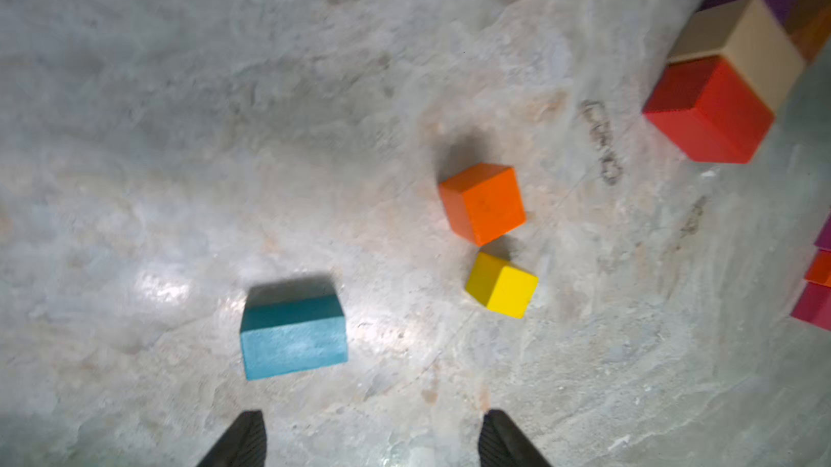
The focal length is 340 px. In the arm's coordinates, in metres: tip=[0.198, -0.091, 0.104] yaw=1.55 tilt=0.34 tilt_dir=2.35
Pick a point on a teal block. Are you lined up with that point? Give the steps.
Teal block: pixel (293, 338)
Spot straight below the gripper: (329, 296)
Gap right in the picture ≈ -0.020 m
Gap up in the picture ≈ -0.013 m
Picture right, in the arm's axes = (cos(yaw), sin(yaw)) = (cos(1.55), sin(1.55)) = (0.021, 1.000)
Picture up, in the arm's axes = (-sin(yaw), cos(yaw)) = (-1.000, 0.021)
Move = gap right * picture right + gap up * picture up = -0.020 * (0.021, 1.000) + (-0.013) * (-1.000, 0.021) = (0.013, -0.020) m
New position = tip + move = (0.198, -0.091) + (0.013, -0.020) = (0.211, -0.111) m
Length of the move = sqrt(0.013^2 + (-0.020)^2) = 0.024 m
Lined up (within 0.02 m)? 0.024 >= 0.02, so no
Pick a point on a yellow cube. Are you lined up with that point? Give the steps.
Yellow cube: pixel (502, 285)
Spot straight below the gripper: (329, 296)
Gap right in the picture ≈ 0.091 m
Gap up in the picture ≈ 0.002 m
Picture right, in the arm's axes = (cos(yaw), sin(yaw)) = (cos(1.55), sin(1.55)) = (0.021, 1.000)
Picture up, in the arm's axes = (-sin(yaw), cos(yaw)) = (-1.000, 0.021)
Move = gap right * picture right + gap up * picture up = 0.091 * (0.021, 1.000) + 0.002 * (-1.000, 0.021) = (0.000, 0.091) m
New position = tip + move = (0.198, -0.091) + (0.000, 0.091) = (0.198, 0.000) m
Length of the move = sqrt(0.000^2 + 0.091^2) = 0.091 m
Lined up (within 0.02 m)? 0.091 >= 0.02, so no
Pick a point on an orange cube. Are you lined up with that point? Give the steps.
Orange cube: pixel (482, 203)
Spot straight below the gripper: (329, 296)
Gap right in the picture ≈ 0.073 m
Gap up in the picture ≈ 0.046 m
Picture right, in the arm's axes = (cos(yaw), sin(yaw)) = (cos(1.55), sin(1.55)) = (0.021, 1.000)
Picture up, in the arm's axes = (-sin(yaw), cos(yaw)) = (-1.000, 0.021)
Move = gap right * picture right + gap up * picture up = 0.073 * (0.021, 1.000) + 0.046 * (-1.000, 0.021) = (-0.044, 0.074) m
New position = tip + move = (0.198, -0.091) + (-0.044, 0.074) = (0.154, -0.017) m
Length of the move = sqrt((-0.044)^2 + 0.074^2) = 0.086 m
Lined up (within 0.02 m)? 0.086 >= 0.02, so no
